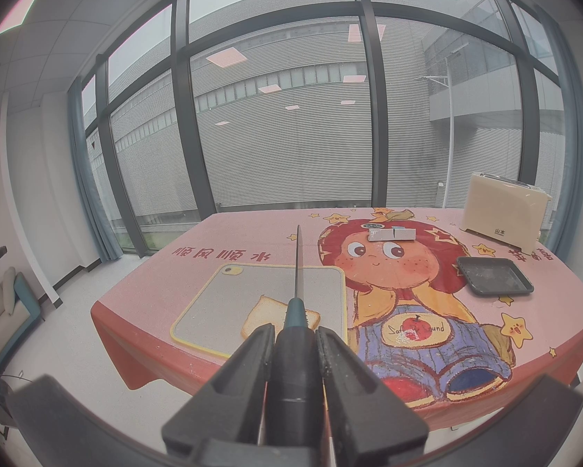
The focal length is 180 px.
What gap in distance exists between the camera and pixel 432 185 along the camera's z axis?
1072 mm

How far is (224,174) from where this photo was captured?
4.475 feet

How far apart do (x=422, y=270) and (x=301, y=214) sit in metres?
0.411

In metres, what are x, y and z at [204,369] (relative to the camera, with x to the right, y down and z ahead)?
(-0.107, 0.164, 0.175)

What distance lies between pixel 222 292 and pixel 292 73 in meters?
1.401

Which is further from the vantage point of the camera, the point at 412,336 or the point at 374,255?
the point at 374,255

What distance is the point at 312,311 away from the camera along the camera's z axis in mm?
232

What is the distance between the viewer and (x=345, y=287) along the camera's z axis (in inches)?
10.85

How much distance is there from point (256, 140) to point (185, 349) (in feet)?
4.255

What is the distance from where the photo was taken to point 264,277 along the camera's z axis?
12.93 inches

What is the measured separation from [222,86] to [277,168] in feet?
2.541

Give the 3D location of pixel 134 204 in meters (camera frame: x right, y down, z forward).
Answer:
(-1.890, -0.349, 1.753)

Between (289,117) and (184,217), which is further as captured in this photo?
(184,217)

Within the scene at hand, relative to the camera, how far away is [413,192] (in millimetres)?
1122

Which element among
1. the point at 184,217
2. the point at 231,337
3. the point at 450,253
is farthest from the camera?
the point at 184,217

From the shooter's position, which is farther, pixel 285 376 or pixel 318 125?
pixel 318 125

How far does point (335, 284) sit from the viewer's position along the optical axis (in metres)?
0.287

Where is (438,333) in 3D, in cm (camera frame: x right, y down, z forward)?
(18.8, 12.9, 17.2)

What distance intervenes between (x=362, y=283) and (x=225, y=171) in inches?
54.01

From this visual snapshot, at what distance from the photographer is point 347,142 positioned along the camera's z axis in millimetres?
1089

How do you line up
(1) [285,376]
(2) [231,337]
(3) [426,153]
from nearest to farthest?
1. (1) [285,376]
2. (2) [231,337]
3. (3) [426,153]

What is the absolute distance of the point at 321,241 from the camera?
0.427 m

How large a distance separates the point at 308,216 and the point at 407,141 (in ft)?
3.270
